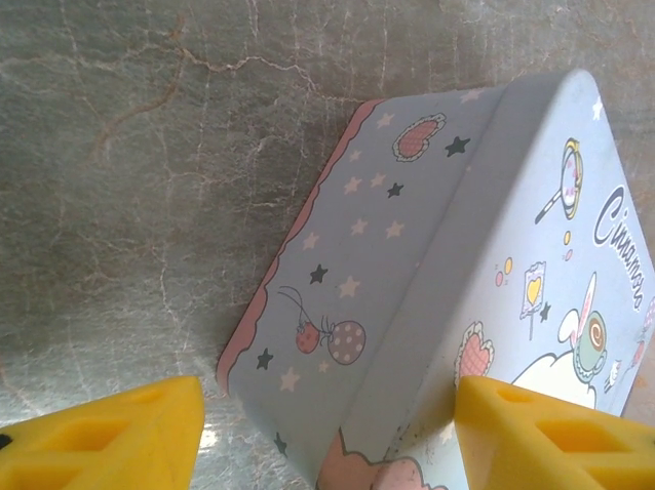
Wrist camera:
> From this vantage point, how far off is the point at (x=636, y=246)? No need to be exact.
0.15m
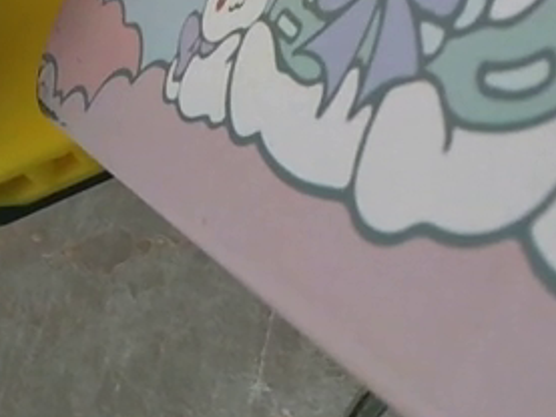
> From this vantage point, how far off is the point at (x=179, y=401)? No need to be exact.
0.22m
